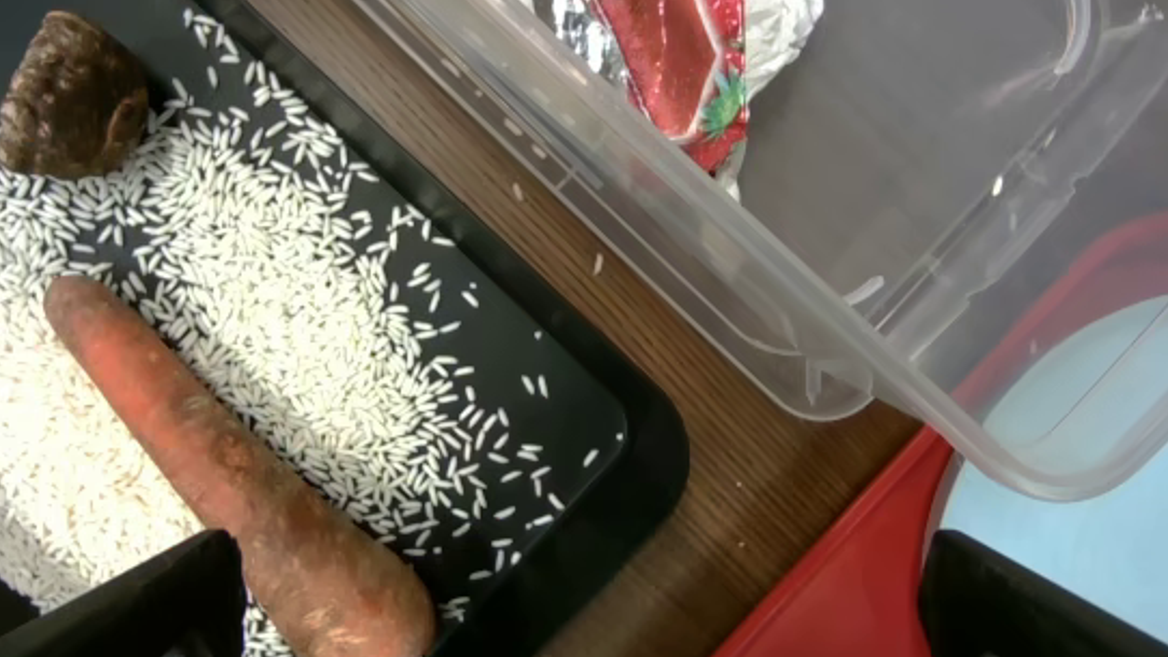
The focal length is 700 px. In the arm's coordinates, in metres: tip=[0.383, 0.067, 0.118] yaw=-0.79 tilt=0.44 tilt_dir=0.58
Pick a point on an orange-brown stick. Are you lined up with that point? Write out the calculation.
Orange-brown stick: at (223, 479)
Where the gripper would land: (546, 418)
Error right in the image ≈ -0.089 m
Error up in the image ≈ -0.012 m
Image right, in the arm's axes = (cos(yaw), sin(yaw)) = (cos(-0.79), sin(-0.79)) = (0.704, -0.710)
Image up, in the arm's axes = (-sin(yaw), cos(yaw)) = (0.710, 0.704)
Move = error right * image right + error up * image up = -0.089 * (0.704, -0.710) + (-0.012) * (0.710, 0.704) = (-0.071, 0.055) m
Goal = tip + move = (0.383, 0.067) + (-0.071, 0.055) = (0.312, 0.122) m
Distance to move = sqrt((-0.071)^2 + 0.055^2) = 0.090 m
Lined up (within 0.02 m)? 0.090 >= 0.02, so no
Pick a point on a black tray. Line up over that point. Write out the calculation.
Black tray: at (608, 449)
Where the gripper would land: (546, 418)
Error right in the image ≈ 0.020 m
Error up in the image ≈ -0.010 m
Image right, in the arm's axes = (cos(yaw), sin(yaw)) = (cos(-0.79), sin(-0.79)) = (0.704, -0.710)
Image up, in the arm's axes = (-sin(yaw), cos(yaw)) = (0.710, 0.704)
Move = error right * image right + error up * image up = 0.020 * (0.704, -0.710) + (-0.010) * (0.710, 0.704) = (0.007, -0.021) m
Goal = tip + move = (0.383, 0.067) + (0.007, -0.021) = (0.390, 0.046) m
Distance to move = sqrt(0.007^2 + (-0.021)^2) = 0.022 m
Lined up before moving (within 0.02 m)? 0.022 >= 0.02, so no
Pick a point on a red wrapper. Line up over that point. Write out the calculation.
Red wrapper: at (651, 20)
Where the gripper would land: (546, 418)
Error right in the image ≈ 0.026 m
Error up in the image ≈ 0.111 m
Image right, in the arm's axes = (cos(yaw), sin(yaw)) = (cos(-0.79), sin(-0.79)) = (0.704, -0.710)
Image up, in the arm's axes = (-sin(yaw), cos(yaw)) = (0.710, 0.704)
Move = error right * image right + error up * image up = 0.026 * (0.704, -0.710) + 0.111 * (0.710, 0.704) = (0.097, 0.060) m
Goal = tip + move = (0.383, 0.067) + (0.097, 0.060) = (0.480, 0.127) m
Distance to move = sqrt(0.097^2 + 0.060^2) = 0.114 m
Lined up before moving (within 0.02 m)? 0.114 >= 0.02, so no
